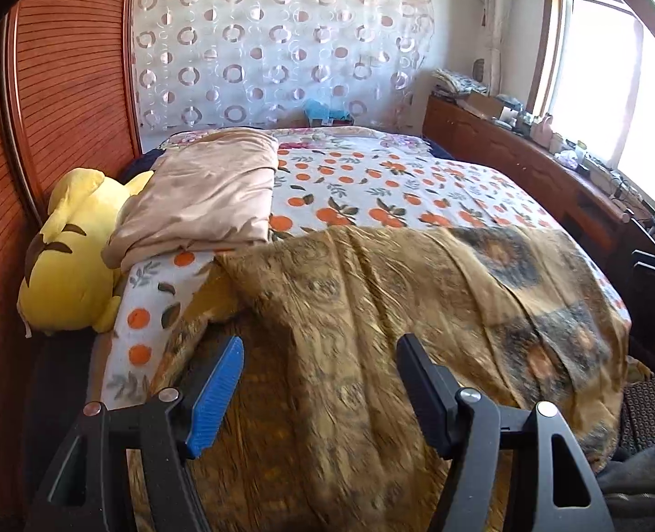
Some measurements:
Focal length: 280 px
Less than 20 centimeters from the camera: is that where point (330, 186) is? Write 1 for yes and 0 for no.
0
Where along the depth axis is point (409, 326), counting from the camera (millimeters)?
190 millimeters.
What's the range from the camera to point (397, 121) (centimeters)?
207.6 centimeters.
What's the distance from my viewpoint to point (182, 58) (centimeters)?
137.6 centimeters.
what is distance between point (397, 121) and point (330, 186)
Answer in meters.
2.105 meters.
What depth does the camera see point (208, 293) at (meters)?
0.195 meters.
